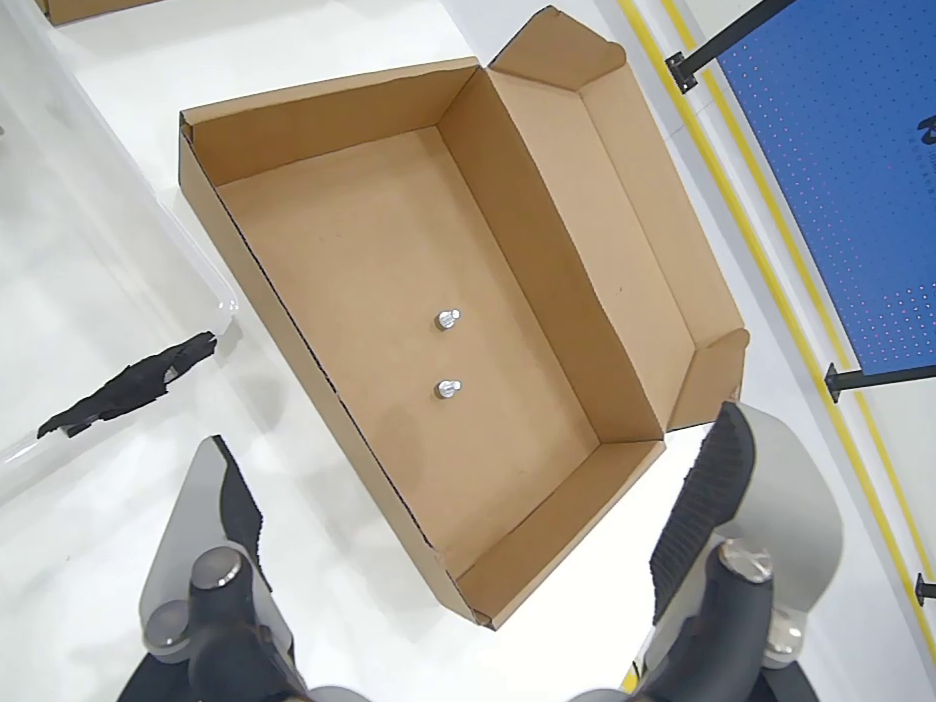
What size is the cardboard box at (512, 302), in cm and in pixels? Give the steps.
True size ≈ 33.3 cm
Endpoints: (374, 73), (625, 489)
Size in pixels = √((625 − 374)² + (489 − 73)²) = 486 px
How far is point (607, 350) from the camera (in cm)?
39.0
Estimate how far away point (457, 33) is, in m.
0.425
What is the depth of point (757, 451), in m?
0.088
